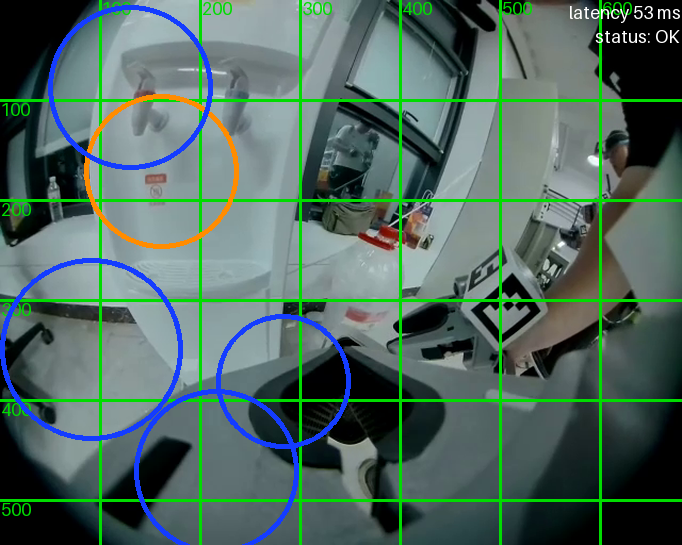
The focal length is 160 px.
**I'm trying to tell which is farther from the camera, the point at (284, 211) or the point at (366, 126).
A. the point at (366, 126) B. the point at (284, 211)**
A

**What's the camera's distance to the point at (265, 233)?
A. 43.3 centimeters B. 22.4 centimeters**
B

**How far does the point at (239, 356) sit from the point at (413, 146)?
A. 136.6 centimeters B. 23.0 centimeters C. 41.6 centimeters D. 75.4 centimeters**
A

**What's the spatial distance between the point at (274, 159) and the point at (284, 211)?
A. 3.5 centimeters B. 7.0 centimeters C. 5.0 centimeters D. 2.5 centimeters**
B

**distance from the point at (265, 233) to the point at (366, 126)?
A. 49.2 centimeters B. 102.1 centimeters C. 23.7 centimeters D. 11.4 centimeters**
B

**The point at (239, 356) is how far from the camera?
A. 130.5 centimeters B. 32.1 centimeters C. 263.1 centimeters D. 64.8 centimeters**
B

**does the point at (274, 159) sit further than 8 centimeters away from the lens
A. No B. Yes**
B

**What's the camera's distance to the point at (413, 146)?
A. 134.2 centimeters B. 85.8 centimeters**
B

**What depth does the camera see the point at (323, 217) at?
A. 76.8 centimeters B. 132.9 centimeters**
A

